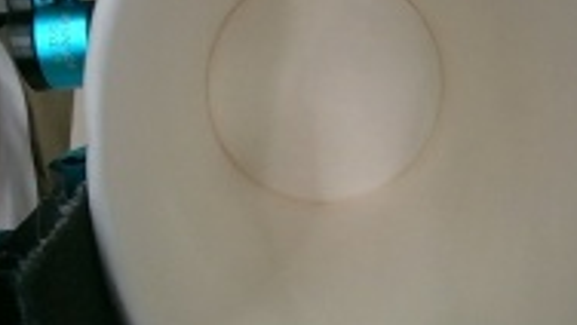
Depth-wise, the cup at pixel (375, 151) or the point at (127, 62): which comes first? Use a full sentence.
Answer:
In this photo, of the cup at pixel (375, 151) and the point at (127, 62), the one closer to the camera is the point at (127, 62).
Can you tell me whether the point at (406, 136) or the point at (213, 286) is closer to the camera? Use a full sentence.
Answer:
Checking the point at (406, 136) against the point at (213, 286), the one with less depth is the point at (213, 286).
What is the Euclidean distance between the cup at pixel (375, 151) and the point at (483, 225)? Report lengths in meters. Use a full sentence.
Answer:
The cup at pixel (375, 151) and the point at (483, 225) sit about 0.039 m from each other.
